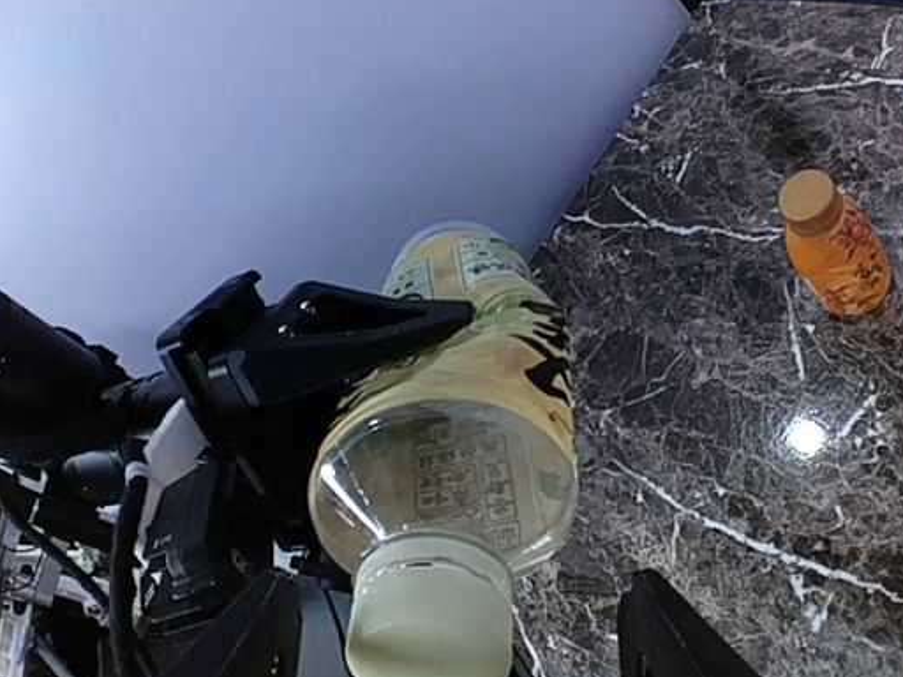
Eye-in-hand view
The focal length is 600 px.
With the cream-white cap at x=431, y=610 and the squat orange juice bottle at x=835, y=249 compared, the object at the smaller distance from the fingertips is the cream-white cap.
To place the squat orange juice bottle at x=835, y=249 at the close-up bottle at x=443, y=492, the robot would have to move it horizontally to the left in the image.
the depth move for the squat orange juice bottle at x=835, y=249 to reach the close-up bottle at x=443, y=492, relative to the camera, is closer
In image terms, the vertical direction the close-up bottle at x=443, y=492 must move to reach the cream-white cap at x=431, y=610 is down.
